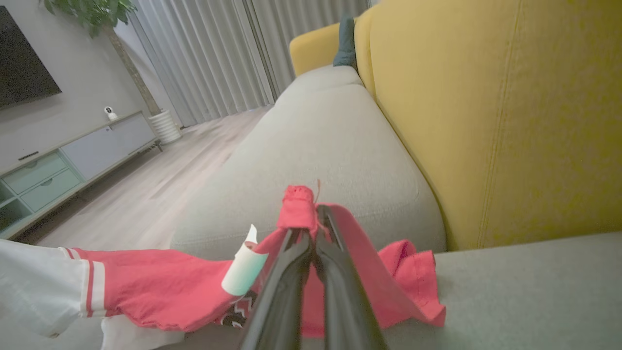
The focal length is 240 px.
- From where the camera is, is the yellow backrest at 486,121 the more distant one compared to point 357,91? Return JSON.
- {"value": false}
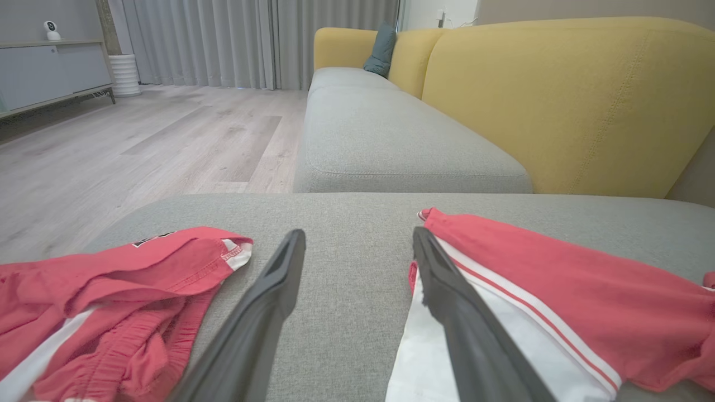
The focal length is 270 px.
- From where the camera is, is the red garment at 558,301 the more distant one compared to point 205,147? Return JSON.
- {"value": false}
